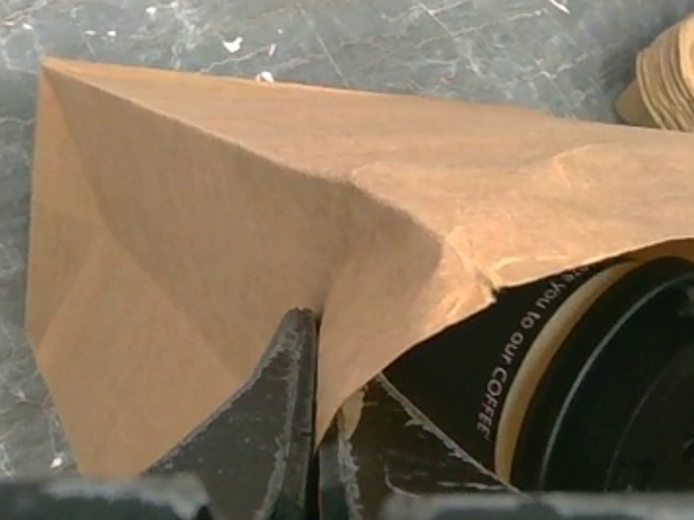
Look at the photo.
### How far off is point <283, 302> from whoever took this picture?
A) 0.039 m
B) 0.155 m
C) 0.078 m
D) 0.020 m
B

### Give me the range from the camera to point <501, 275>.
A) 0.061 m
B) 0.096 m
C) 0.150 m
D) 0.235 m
B

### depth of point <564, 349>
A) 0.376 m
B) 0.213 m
B

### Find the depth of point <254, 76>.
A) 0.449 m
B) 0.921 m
A

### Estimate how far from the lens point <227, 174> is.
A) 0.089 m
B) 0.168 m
B

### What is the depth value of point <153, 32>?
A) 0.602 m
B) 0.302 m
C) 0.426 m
C

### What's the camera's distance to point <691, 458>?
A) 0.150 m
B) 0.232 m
B

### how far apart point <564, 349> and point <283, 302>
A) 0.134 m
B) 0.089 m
B

